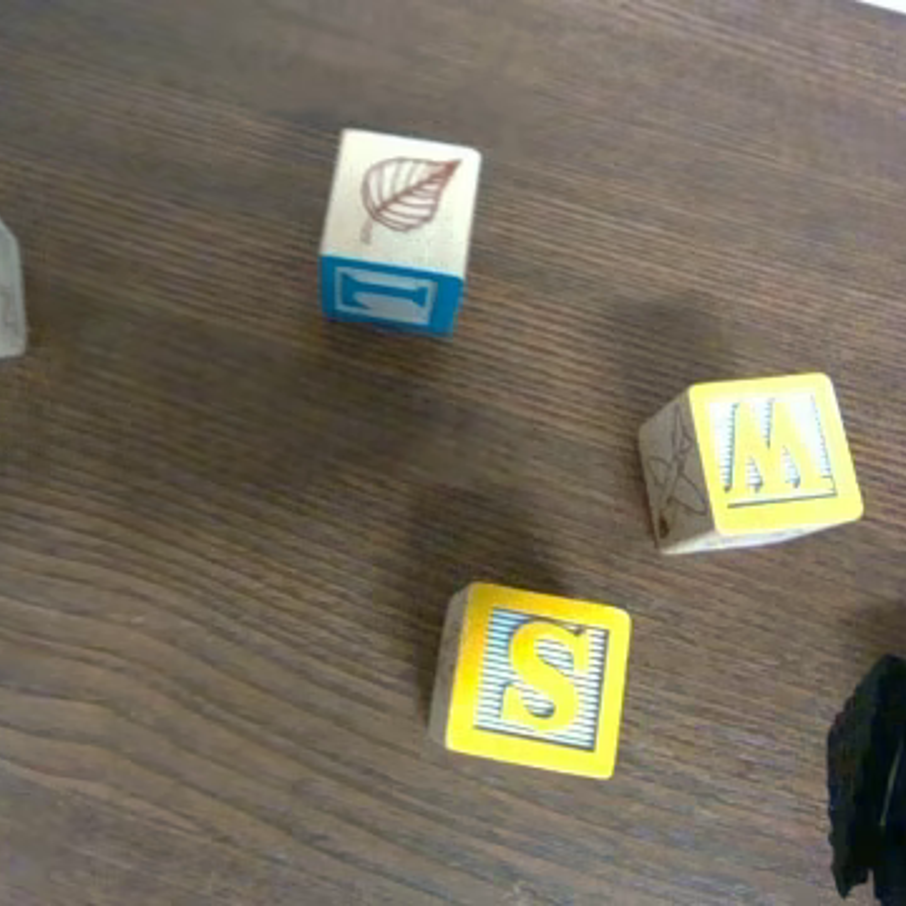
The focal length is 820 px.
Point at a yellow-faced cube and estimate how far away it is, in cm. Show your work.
Location: (527, 708)
Endpoints: (517, 761), (548, 595)
Size in the image = sqrt((548 - 517)**2 + (761 - 595)**2) = 169 px
True size ~ 3.0 cm
Depth = focal length * true size / size in the image = 820 * 3.0 / 169 = 14.6 cm
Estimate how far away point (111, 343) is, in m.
0.20
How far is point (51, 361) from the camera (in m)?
0.20
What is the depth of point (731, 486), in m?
0.16
